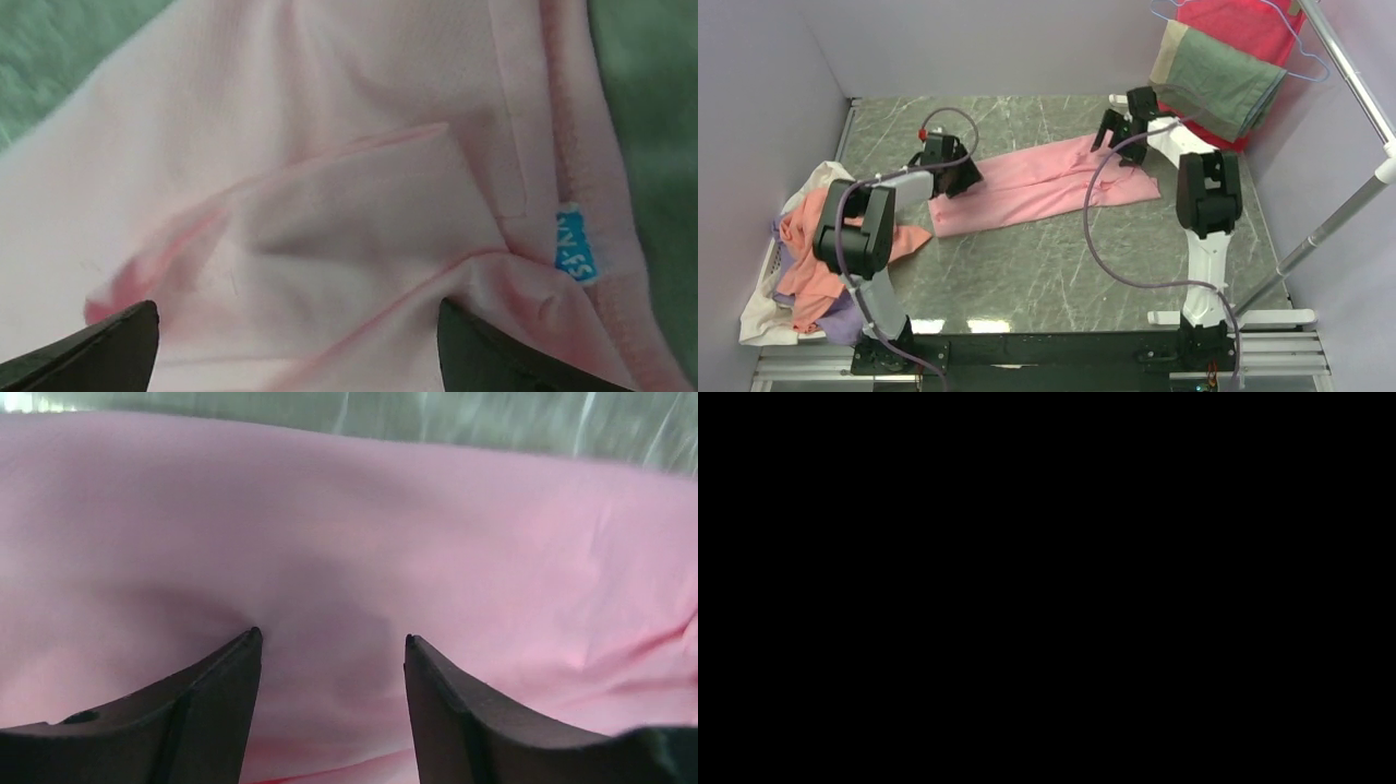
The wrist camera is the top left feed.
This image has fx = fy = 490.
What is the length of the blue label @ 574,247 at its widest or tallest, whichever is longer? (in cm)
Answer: 2.1 cm
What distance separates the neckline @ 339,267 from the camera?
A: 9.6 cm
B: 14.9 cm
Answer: B
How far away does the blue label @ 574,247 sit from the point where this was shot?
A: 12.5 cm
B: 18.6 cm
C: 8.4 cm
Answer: A
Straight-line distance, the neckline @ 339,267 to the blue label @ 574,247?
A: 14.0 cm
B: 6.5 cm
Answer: B
